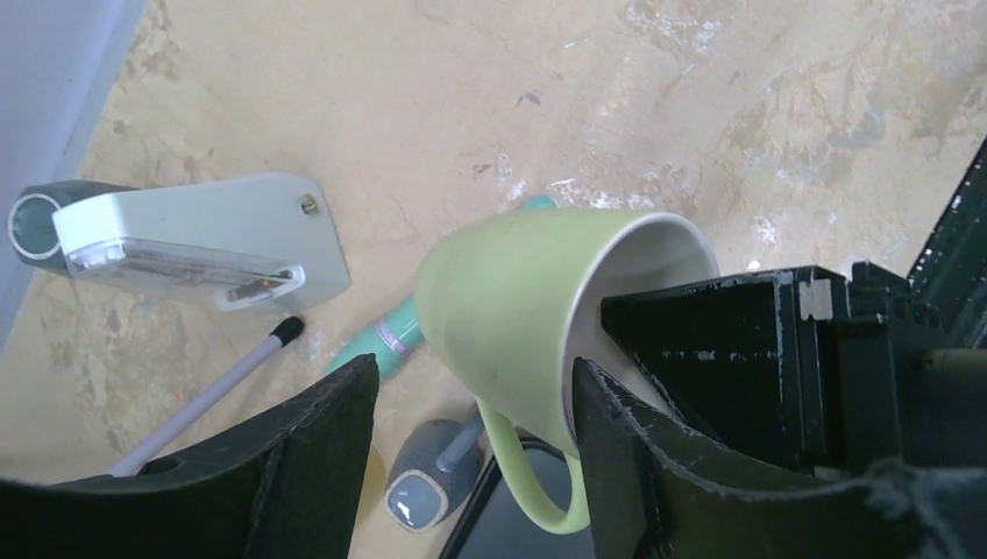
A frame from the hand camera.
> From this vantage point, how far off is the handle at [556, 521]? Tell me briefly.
Roughly 0.179 m from the viewpoint.
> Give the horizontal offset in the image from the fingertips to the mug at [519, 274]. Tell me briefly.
I'd say 0.014 m to the right.
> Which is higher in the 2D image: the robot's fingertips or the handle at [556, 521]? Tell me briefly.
The robot's fingertips are higher in the 2D image.
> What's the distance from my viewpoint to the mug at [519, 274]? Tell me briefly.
Maybe 0.158 m.
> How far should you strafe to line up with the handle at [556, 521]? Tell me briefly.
0.028 m to the right or so.
